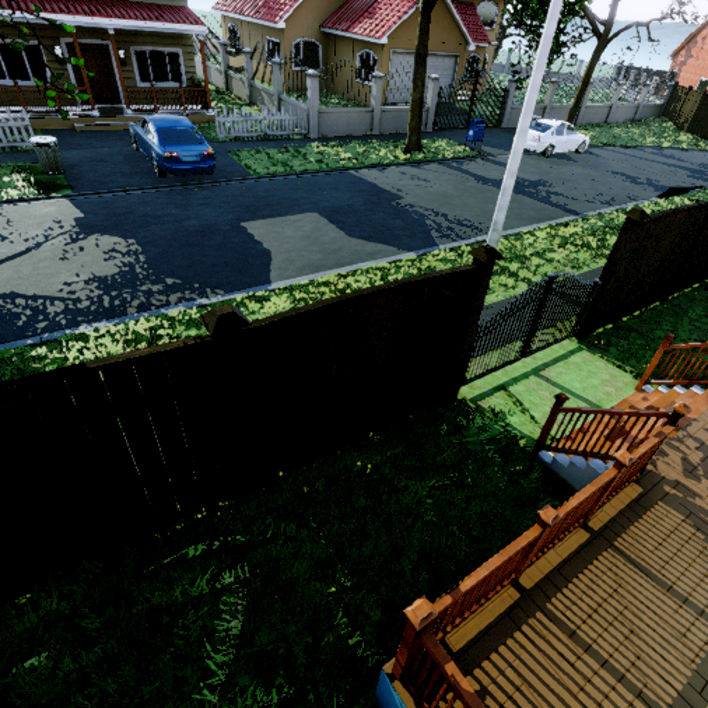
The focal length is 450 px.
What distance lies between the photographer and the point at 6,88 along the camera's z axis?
703 inches

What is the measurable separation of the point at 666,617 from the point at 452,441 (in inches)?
124

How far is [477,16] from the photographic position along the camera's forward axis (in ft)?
105

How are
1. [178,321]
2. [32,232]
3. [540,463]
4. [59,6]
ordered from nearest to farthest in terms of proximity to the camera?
1. [540,463]
2. [178,321]
3. [32,232]
4. [59,6]

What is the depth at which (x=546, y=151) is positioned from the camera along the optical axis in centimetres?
2150

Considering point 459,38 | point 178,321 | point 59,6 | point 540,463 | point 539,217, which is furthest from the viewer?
point 459,38

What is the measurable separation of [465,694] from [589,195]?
19.1 m

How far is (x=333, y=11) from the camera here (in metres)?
27.6

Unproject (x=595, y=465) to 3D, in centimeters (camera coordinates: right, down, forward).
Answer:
(303, 140, 538)

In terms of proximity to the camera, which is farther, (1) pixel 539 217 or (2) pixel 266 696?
(1) pixel 539 217

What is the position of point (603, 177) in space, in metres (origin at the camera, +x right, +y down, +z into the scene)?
(11.29, -7.96, 19.68)

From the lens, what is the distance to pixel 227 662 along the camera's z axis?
4.08 metres

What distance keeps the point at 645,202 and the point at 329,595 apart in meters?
19.0

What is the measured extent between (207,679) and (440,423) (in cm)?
417

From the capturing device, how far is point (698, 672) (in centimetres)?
344

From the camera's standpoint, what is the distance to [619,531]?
14.6 feet

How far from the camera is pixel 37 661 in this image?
3985mm

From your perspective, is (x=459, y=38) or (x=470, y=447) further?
(x=459, y=38)

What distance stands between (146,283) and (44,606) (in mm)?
6722

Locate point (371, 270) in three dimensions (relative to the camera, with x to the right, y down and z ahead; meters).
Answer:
(0.45, -1.98, 10.76)

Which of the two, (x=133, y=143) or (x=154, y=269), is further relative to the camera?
(x=133, y=143)

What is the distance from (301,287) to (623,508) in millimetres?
7461

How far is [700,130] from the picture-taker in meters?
29.9
